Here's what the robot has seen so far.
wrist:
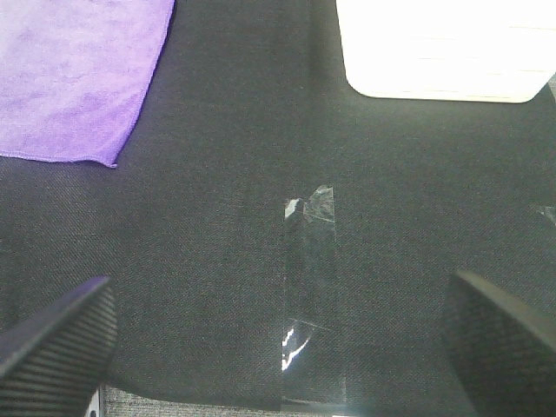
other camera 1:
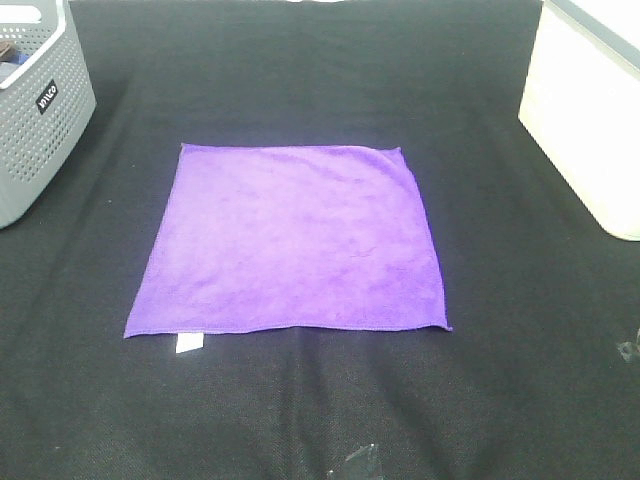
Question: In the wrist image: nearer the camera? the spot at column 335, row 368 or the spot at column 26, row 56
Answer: the spot at column 335, row 368

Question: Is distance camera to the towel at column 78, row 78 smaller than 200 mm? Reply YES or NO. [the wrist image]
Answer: NO

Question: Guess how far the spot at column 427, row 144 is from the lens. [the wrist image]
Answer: 441 mm

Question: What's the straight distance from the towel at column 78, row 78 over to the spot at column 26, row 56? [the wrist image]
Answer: 64 mm

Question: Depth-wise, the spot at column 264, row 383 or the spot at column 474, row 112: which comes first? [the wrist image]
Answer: the spot at column 264, row 383

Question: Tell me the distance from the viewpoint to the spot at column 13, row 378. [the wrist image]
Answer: 75 mm

